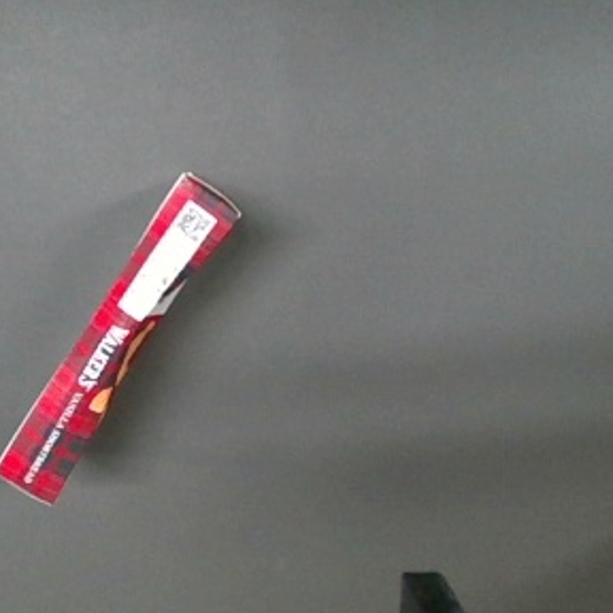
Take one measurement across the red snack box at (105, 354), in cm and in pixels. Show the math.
True size ≈ 21.8 cm
Edges: (19, 488), (214, 189)
Size in pixels = √((214 − 19)² + (488 − 189)²) = 357 px
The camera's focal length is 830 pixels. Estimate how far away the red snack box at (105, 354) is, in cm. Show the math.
Distance = focal length × true size ÷ size in pixels = 830 × 21.8 ÷ 357 = 50.7 cm
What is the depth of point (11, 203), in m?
0.549
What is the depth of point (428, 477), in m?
0.584
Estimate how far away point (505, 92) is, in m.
0.543
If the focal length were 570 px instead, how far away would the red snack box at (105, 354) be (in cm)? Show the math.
Distance = focal length × true size ÷ size in pixels = 570 × 21.8 ÷ 357 = 34.8 cm
